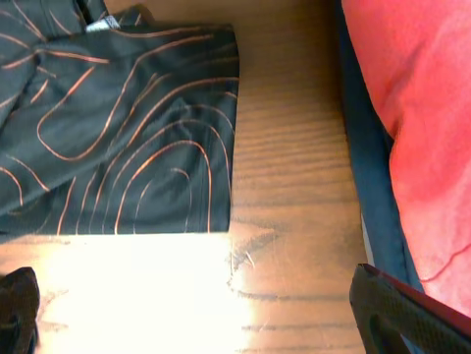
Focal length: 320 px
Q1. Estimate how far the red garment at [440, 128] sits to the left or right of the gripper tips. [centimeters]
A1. Approximately 13.2 cm right.

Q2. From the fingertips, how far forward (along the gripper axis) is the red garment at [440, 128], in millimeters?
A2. 92 mm.

